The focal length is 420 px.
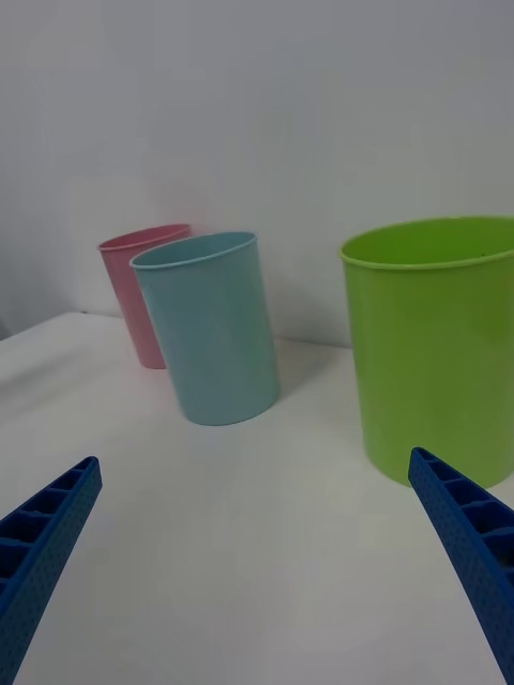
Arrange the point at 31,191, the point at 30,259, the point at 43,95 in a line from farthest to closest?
the point at 30,259, the point at 31,191, the point at 43,95

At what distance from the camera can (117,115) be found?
2.284 ft

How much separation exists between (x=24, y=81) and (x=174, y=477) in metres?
0.803

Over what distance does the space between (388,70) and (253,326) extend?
30.8 centimetres

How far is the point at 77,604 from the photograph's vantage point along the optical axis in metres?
0.355

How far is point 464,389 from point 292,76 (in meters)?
0.406

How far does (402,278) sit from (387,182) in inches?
9.77

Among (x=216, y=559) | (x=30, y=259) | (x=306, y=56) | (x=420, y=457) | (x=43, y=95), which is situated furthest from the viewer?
(x=30, y=259)

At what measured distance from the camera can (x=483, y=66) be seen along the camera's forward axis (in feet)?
1.268

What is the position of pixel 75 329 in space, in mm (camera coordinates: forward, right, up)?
(1002, -423, 40)

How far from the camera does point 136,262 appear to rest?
0.532 m

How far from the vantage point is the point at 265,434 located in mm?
516

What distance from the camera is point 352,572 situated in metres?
0.337

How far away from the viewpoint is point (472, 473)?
1.207 ft

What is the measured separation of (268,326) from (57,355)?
54.0 centimetres

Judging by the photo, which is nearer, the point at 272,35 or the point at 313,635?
the point at 313,635

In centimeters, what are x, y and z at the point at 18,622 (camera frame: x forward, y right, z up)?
(9.7, -5.5, -6.5)

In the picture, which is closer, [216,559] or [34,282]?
[216,559]

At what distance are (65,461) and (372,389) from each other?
1.288 ft

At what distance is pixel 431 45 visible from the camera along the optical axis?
1.309ft

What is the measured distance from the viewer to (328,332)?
67.0 cm

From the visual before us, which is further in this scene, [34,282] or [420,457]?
[34,282]

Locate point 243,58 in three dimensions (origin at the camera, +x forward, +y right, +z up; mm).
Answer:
(514, -11, 355)
